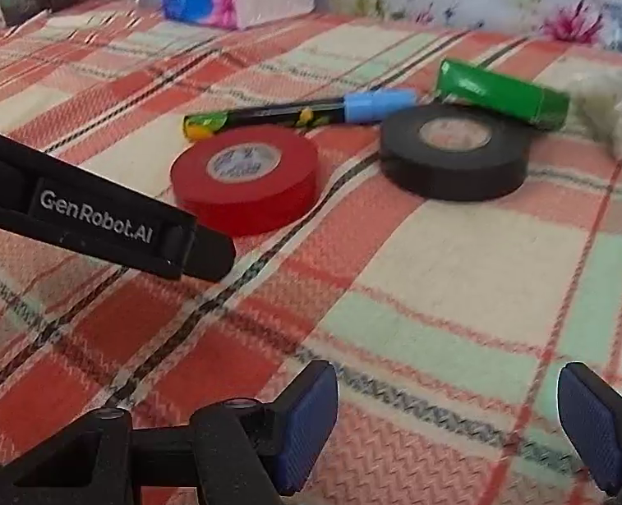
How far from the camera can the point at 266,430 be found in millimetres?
103

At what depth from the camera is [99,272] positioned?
0.28m

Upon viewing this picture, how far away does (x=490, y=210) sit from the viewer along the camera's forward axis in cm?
27.8

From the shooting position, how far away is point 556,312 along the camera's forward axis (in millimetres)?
221

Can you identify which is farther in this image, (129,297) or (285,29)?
(285,29)

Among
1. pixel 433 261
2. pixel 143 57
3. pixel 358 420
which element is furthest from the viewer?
pixel 143 57

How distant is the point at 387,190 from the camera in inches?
11.78

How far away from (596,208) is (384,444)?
16.3 cm

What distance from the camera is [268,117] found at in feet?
1.16

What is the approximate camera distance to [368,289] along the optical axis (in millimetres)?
248

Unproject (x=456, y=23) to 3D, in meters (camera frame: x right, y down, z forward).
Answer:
(0.123, -0.204, 0.504)

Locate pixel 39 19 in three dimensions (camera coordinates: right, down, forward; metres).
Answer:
(-0.370, -0.290, 0.702)

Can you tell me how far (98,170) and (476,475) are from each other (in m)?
0.29

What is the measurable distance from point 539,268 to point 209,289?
0.14 m

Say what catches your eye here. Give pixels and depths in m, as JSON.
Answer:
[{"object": "red tape", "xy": [245, 178], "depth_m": 0.285}]

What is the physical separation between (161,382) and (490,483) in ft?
0.39

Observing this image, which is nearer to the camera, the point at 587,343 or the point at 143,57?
the point at 587,343

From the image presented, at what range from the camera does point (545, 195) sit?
0.28 metres
